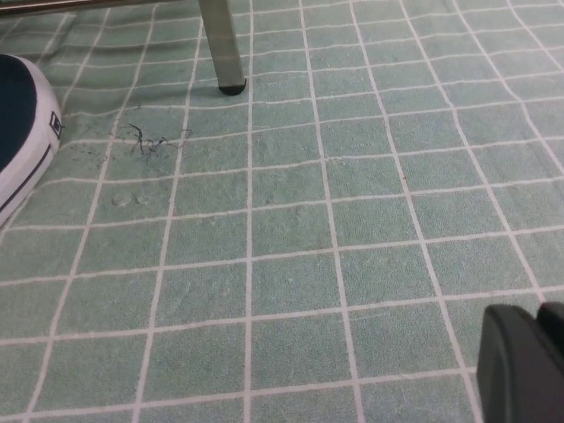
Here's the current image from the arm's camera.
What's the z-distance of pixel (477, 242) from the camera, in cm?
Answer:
approximately 33.7cm
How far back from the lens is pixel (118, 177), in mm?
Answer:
approximately 421mm
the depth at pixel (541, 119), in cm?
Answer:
approximately 42.3cm
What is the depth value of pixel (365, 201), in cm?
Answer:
approximately 37.2cm
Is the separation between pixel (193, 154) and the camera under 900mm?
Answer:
yep
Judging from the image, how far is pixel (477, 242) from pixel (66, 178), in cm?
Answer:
approximately 30.8cm
